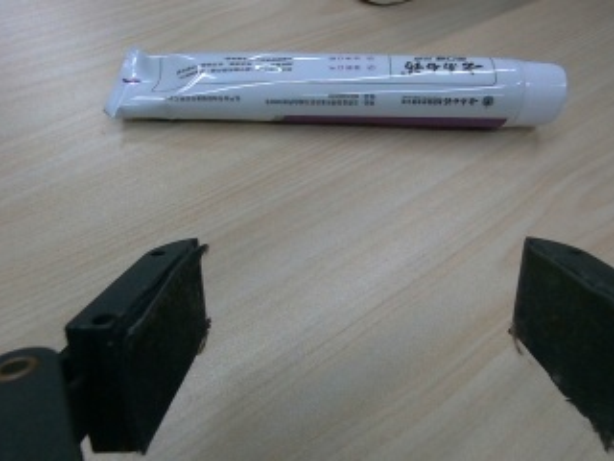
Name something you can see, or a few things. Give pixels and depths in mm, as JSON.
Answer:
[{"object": "toothpaste tube", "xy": [334, 89], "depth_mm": 176}]

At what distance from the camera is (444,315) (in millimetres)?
140

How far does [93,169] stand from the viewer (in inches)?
6.68

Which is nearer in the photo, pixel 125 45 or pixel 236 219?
pixel 236 219

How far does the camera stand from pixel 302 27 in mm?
237

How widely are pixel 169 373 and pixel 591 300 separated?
0.078 m

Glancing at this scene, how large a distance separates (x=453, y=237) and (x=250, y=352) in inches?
3.43

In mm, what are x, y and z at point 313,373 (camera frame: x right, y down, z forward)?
(2, 44, 127)

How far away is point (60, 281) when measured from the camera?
14.2 centimetres

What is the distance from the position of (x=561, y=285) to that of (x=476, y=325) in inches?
2.61

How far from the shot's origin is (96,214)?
0.517 ft

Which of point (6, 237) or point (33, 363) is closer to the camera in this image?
point (33, 363)

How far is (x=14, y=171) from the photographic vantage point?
0.167 meters

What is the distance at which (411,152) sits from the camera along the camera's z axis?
184mm

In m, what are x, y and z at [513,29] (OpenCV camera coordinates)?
(0.128, -0.125, 0.251)

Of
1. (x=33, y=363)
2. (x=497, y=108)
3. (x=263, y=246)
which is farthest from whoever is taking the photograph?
(x=497, y=108)

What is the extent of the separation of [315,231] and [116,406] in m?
0.101

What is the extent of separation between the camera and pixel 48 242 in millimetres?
150
